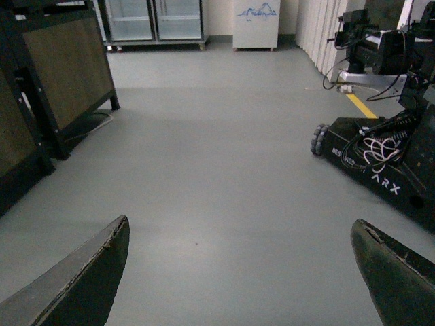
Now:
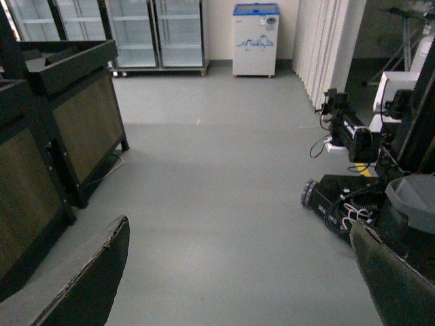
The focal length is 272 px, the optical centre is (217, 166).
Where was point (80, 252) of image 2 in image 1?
on the gripper
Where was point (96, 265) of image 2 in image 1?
on the gripper
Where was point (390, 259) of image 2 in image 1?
on the gripper
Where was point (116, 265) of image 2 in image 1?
on the gripper
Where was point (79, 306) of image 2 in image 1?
on the gripper
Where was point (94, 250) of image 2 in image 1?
on the gripper
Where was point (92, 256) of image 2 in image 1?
on the gripper
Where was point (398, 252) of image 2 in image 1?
on the gripper
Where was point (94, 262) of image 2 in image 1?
on the gripper
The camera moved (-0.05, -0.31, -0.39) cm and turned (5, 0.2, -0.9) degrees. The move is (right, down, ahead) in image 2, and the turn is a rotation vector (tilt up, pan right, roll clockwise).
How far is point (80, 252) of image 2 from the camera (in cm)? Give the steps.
Same point in image 1: it moves with the camera, so can't triangulate
Depth ≈ 7.7 cm
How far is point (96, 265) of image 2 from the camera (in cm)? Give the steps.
Same point in image 1: it moves with the camera, so can't triangulate
Depth ≈ 7.7 cm
